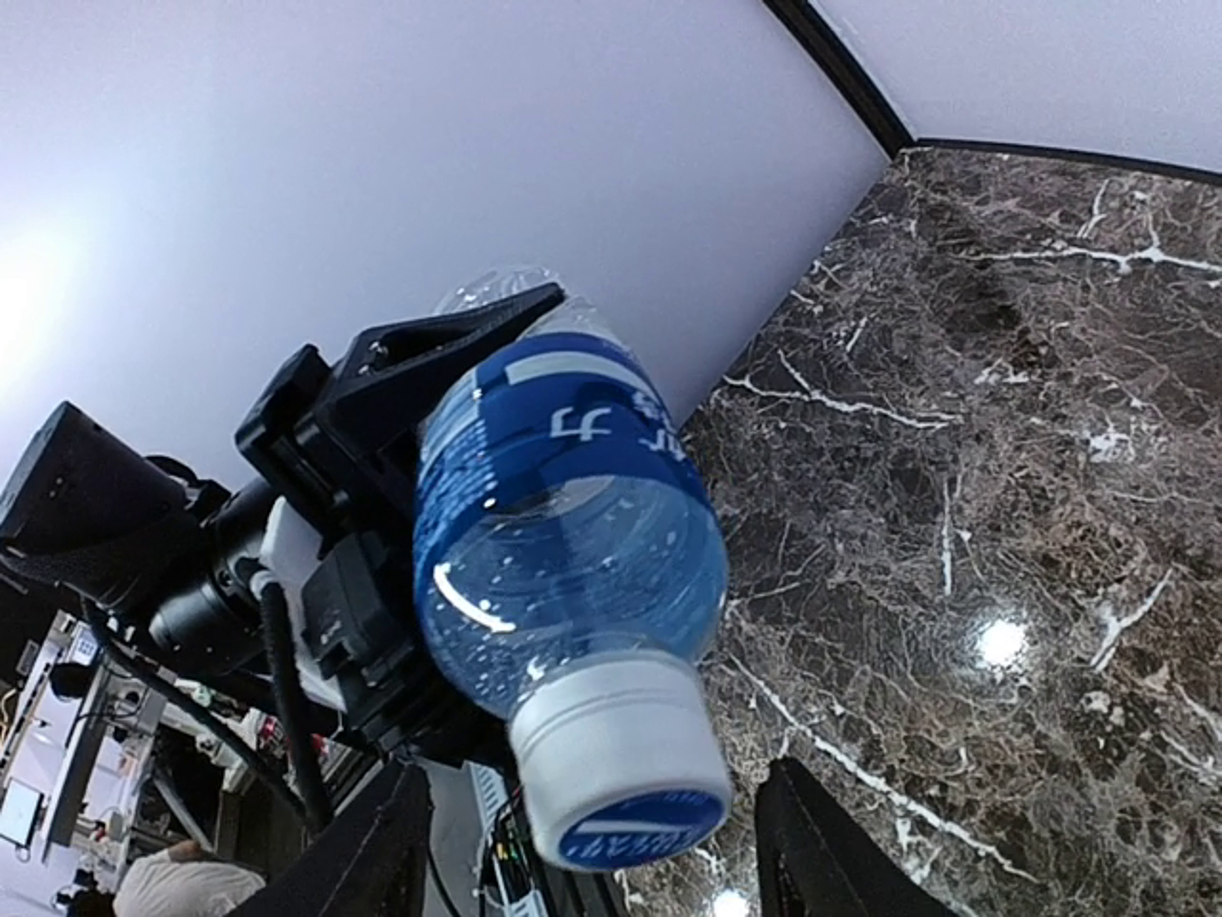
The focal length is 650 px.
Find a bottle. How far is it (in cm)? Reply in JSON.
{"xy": [569, 549], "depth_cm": 10.7}
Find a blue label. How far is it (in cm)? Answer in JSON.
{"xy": [655, 826], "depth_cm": 8.2}
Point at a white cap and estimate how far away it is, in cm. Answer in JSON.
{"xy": [621, 765], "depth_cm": 7.9}
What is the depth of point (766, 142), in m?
0.638
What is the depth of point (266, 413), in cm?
17.5
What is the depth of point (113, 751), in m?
2.634
